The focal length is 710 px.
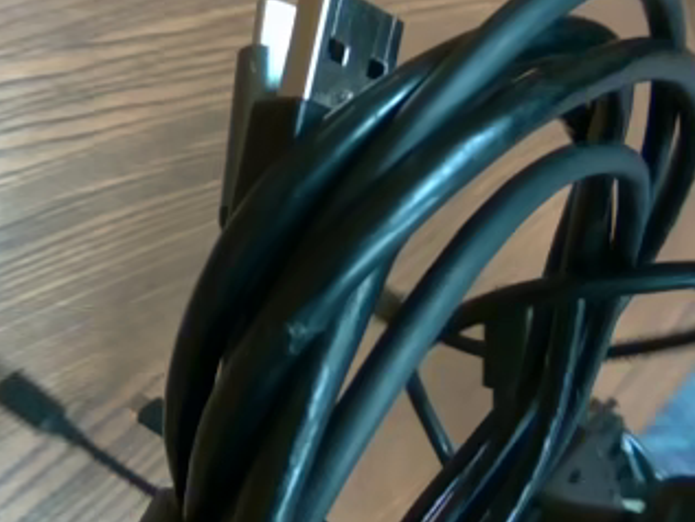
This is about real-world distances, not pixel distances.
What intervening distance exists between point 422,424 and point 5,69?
31.9 cm

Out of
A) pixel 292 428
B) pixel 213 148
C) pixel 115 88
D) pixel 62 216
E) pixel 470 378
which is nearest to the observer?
pixel 292 428

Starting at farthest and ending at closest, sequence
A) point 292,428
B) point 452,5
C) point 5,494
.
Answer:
1. point 452,5
2. point 5,494
3. point 292,428

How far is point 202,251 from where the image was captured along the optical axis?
0.381m

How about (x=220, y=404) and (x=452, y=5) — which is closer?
(x=220, y=404)

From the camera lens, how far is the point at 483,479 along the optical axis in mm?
150

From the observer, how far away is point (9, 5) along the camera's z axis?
1.070 ft

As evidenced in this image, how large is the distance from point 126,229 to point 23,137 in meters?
0.067

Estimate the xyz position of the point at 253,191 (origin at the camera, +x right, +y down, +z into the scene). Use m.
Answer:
(-0.011, -0.008, 0.079)

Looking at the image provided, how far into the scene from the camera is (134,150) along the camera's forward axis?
0.361 meters

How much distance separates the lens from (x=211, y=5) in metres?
0.409

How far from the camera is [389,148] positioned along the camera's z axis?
0.079 metres

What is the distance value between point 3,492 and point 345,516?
0.666ft

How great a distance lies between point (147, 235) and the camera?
36.0 centimetres

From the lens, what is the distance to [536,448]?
0.487 feet

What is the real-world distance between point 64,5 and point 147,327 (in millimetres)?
169

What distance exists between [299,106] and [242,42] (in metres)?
0.358

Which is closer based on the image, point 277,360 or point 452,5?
point 277,360

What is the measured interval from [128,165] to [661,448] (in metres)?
0.979

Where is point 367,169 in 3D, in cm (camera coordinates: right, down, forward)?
(0.2, -1.0, 7.8)

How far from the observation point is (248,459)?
7.6cm

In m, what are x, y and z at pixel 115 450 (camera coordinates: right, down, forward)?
(-0.113, 0.092, 0.332)

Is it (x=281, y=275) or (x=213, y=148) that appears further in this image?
(x=213, y=148)
